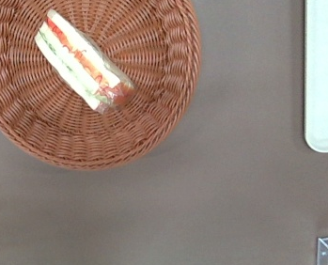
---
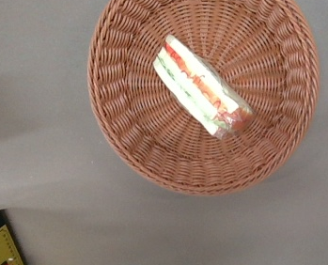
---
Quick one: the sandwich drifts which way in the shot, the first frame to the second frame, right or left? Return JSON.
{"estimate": "right"}
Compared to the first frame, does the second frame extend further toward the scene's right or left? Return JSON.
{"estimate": "left"}
